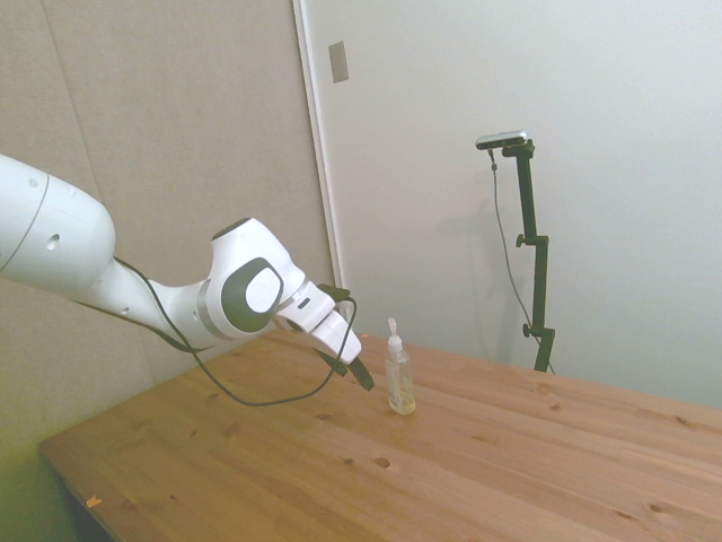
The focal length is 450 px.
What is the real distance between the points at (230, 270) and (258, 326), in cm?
8.5
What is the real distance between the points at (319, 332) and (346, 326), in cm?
4.2
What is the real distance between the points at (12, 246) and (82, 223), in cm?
6.0
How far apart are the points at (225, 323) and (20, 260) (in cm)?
23.0
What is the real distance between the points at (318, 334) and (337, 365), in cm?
18.9
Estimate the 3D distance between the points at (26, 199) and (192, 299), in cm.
24.5
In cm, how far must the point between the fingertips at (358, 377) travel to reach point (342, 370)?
4.2
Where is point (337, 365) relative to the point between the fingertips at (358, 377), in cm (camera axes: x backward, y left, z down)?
-2.3, 3.8, -1.7
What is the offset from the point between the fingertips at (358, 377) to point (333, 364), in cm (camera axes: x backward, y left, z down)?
-1.8, 4.6, -2.1
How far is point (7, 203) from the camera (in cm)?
39.3
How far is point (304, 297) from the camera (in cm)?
68.3
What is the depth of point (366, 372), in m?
0.745
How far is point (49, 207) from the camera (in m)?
0.419
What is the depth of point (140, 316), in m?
0.591
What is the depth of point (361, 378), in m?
0.742
